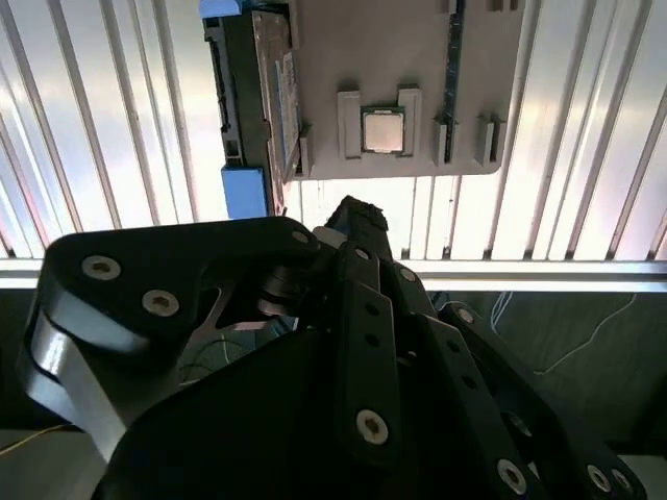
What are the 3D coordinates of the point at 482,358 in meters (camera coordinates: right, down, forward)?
(0.041, 0.030, 0.111)

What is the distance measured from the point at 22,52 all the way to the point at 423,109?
0.322 metres

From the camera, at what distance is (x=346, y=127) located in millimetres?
331

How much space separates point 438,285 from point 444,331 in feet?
1.070

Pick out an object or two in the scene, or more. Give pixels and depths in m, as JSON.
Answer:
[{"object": "rail", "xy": [584, 273], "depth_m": 0.410}, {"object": "disk", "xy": [257, 94], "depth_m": 0.188}, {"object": "processor chip", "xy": [383, 129], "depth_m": 0.330}]

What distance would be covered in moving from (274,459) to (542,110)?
1.177 feet

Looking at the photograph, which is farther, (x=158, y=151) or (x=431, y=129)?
(x=158, y=151)

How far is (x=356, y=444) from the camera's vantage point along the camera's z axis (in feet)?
0.205

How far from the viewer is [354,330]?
0.086 meters

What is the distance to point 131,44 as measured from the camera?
1.046 feet

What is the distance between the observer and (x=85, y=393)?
0.071 meters

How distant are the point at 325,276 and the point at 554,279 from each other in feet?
1.225

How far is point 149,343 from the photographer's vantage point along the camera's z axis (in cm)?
6.9

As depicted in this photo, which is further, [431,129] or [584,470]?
[431,129]

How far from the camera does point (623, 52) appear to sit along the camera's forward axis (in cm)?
31.4

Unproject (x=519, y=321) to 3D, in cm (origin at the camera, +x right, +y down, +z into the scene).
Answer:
(67.5, 26.8, 148.0)

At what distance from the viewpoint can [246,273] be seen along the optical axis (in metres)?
0.104

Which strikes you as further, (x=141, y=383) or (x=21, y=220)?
(x=21, y=220)
